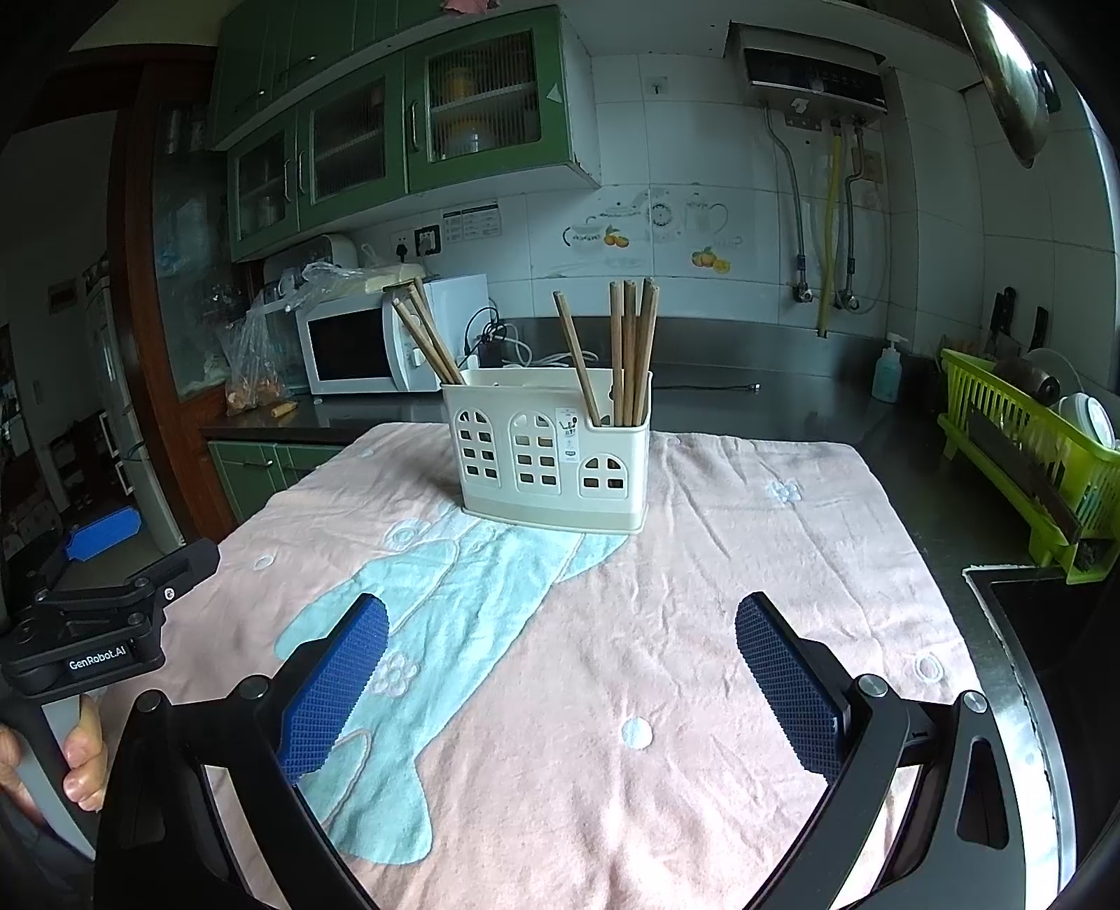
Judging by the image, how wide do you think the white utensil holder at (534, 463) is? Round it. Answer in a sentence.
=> Side to side, the width of the white utensil holder at (534, 463) is about 19 centimeters.
